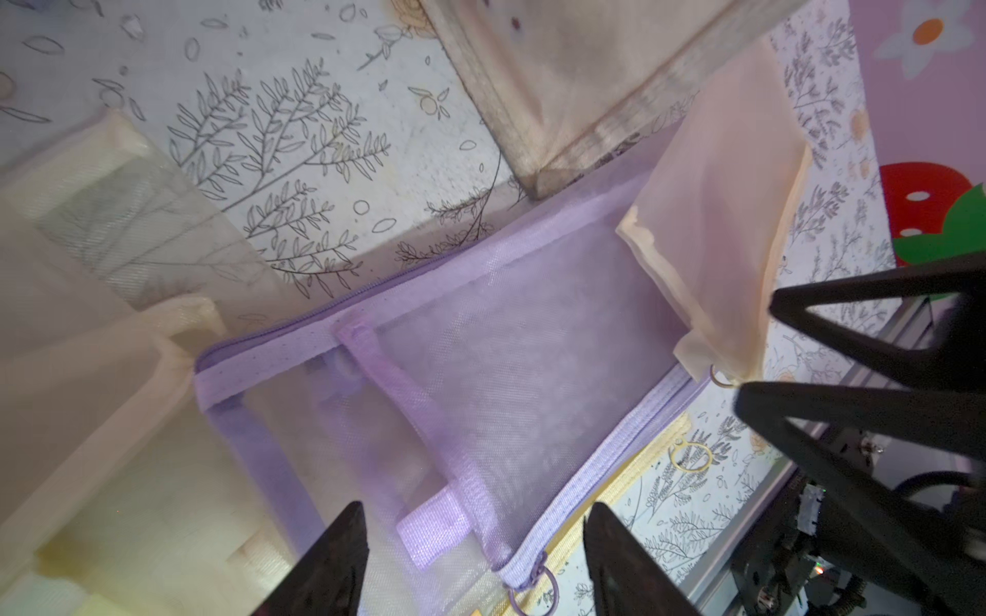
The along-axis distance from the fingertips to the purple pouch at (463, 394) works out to 0.067 m.
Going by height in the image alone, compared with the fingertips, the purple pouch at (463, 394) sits higher.
